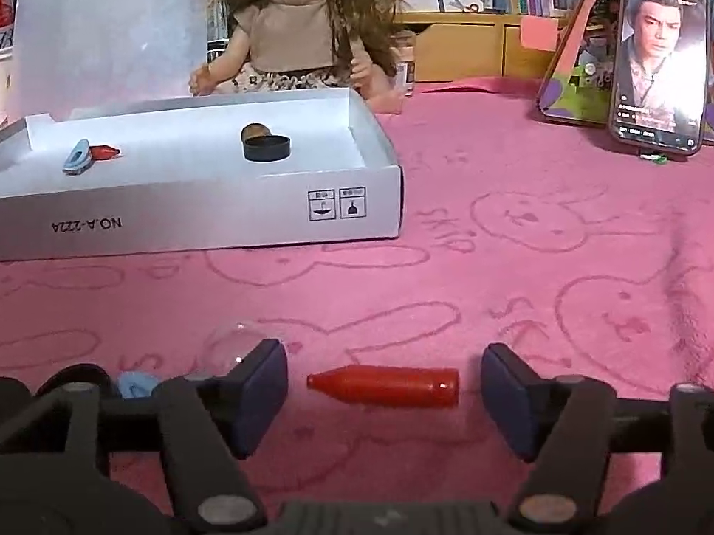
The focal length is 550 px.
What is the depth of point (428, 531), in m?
0.053
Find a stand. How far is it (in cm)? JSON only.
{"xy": [588, 22], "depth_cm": 46.0}
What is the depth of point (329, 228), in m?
0.258
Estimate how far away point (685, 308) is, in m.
0.199
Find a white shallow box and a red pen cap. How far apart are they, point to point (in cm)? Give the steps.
White shallow box: at (160, 222), depth ≈ 24.2 cm
Red pen cap: at (385, 386), depth ≈ 16.2 cm
Gap in the image plane ≈ 11.7 cm
Depth gap = 24.2 - 16.2 = 8.0 cm
Straight-line distance = √(gap in the image plane² + depth gap²) = √(11.7² + 8.0²) = 14.2 cm
